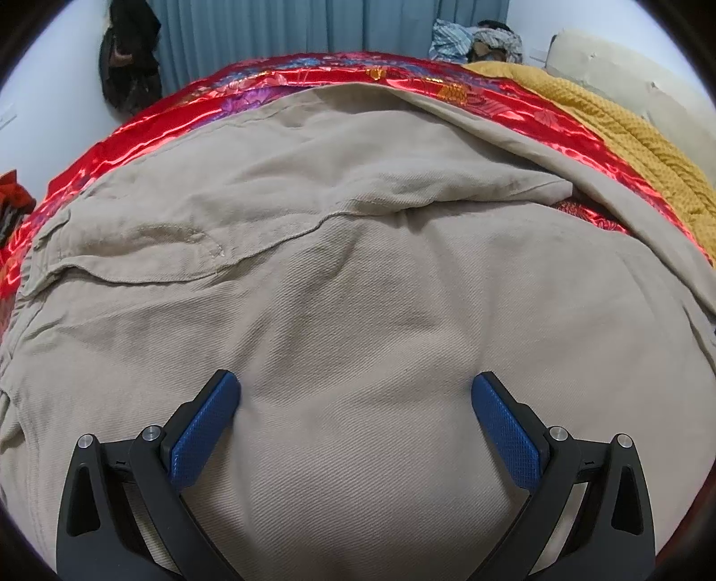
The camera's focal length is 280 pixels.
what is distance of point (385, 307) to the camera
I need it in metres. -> 0.099 metres.
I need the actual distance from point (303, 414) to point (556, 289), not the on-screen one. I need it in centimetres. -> Straight line: 12.4 centimetres.
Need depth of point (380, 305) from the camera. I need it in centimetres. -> 9.9 centimetres or so.
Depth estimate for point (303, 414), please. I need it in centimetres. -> The depth is 7.8 centimetres.
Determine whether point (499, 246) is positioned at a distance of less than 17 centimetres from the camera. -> yes
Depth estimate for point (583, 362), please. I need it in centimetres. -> The depth is 8.6 centimetres.
